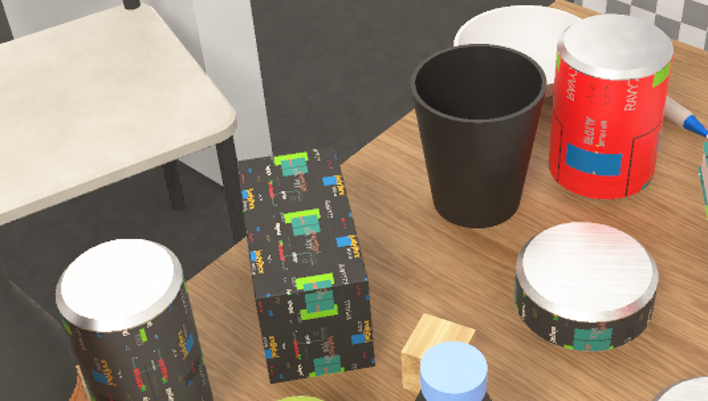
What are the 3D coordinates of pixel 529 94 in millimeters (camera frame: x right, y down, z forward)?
(117, -70, 712)

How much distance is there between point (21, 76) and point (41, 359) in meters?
1.28

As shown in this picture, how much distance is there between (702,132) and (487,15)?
0.20m

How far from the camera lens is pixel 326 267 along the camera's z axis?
1.992 feet

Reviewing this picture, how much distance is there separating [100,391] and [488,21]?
469mm

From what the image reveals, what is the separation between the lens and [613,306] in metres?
0.63

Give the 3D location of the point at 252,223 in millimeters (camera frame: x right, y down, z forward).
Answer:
(-61, 14, 639)

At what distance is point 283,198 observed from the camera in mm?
654

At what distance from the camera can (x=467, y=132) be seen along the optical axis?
0.67 metres

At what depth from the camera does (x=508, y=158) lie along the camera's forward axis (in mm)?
687

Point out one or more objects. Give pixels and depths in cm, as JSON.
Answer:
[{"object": "can", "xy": [609, 105], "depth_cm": 68.8}]

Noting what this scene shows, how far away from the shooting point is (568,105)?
0.71 meters

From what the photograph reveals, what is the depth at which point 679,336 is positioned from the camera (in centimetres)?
65.2

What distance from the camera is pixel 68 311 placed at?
53.3 cm
